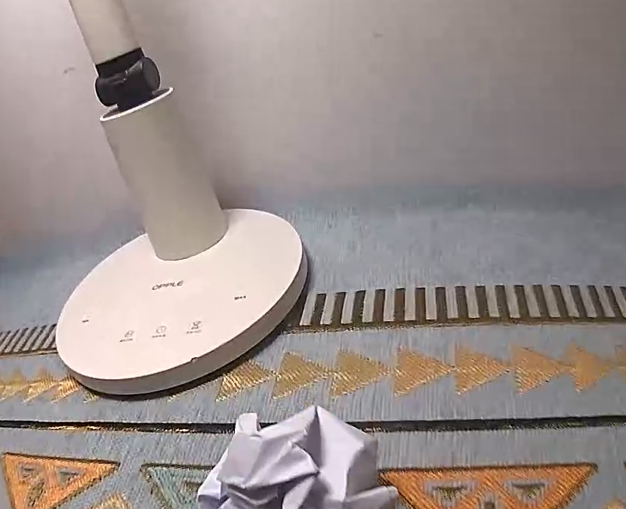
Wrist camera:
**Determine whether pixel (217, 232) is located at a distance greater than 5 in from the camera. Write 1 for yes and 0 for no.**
1

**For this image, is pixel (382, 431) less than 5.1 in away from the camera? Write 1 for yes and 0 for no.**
0

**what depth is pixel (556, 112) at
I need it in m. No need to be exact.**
The camera is 0.27 m from pixel (556, 112).

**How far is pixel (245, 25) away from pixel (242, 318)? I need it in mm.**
187 mm or so.

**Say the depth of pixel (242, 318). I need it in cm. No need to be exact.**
Pixel (242, 318) sits about 22 cm away.

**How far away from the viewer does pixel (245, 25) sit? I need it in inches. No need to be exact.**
Pixel (245, 25) sits about 11 in away.

